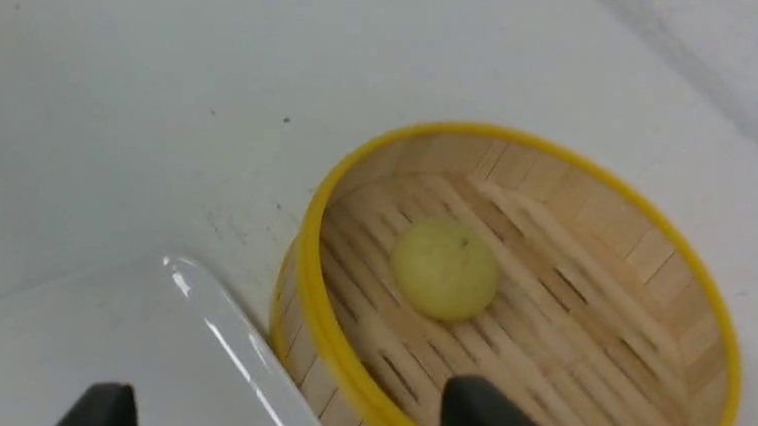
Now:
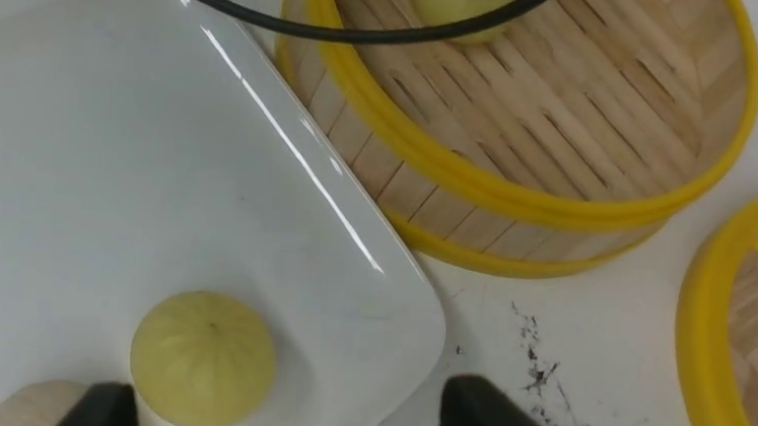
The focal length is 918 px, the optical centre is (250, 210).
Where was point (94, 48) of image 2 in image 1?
[94, 327]
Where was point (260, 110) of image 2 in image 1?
[253, 389]
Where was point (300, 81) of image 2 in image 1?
[293, 362]
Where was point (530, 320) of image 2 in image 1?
out of view
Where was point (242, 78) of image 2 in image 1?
[236, 356]
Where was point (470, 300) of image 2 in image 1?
out of view
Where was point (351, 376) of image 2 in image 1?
out of view
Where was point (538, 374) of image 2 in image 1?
out of view
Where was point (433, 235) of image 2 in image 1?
out of view
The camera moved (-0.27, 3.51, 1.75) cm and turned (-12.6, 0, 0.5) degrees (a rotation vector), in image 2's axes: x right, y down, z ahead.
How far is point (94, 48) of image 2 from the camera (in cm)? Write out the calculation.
In image 1: (94, 327)
Lens distortion: small
With the camera's turn undone = (94, 327) rotated by (12.6, 0, -0.5) degrees = (95, 126)
Disparity in y = 126 − 48 = 78 px
Pixels from centre = 126 − 210 = -84 px
Depth = (focal length × move down − pixels from centre × move ahead) ÷ disparity = (918 × 3.51 − (-84) × 1.75) ÷ 78 = (3222.18 − (-147)) ÷ 78 = 3369.18 ÷ 78 = 43.2 cm
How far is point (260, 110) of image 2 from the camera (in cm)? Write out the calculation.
In image 1: (253, 389)
Lens distortion: small
With the camera's turn undone = (253, 389) rotated by (12.6, 0, -0.5) degrees = (254, 185)
Disparity in y = 185 − 110 = 75 px
Pixels from centre = 185 − 210 = -25 px
Depth = (focal length × move down − pixels from centre × move ahead) ÷ disparity = (918 × 3.51 − (-25) × 1.75) ÷ 75 = (3222.18 − (-43.75)) ÷ 75 = 3265.93 ÷ 75 = 43.5 cm
